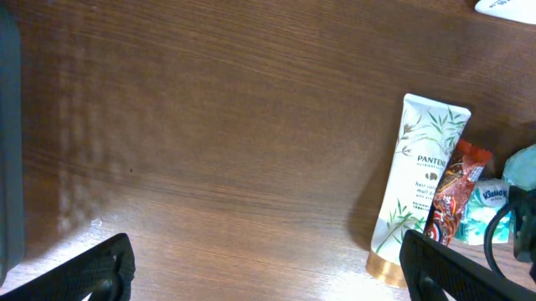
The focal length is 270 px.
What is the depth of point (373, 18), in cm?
29.4
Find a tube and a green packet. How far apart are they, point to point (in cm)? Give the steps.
Tube: pixel (434, 120), depth ≈ 29.6 cm
Green packet: pixel (488, 199), depth ≈ 30.3 cm
Gap in the image plane ≈ 11.0 cm
Depth gap = 30.3 - 29.6 = 0.7 cm
Total distance = √(gap in the image plane² + depth gap²) = √(11.0² + 0.7²) = 11.0 cm
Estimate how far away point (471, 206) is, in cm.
30.8
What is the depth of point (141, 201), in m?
0.336
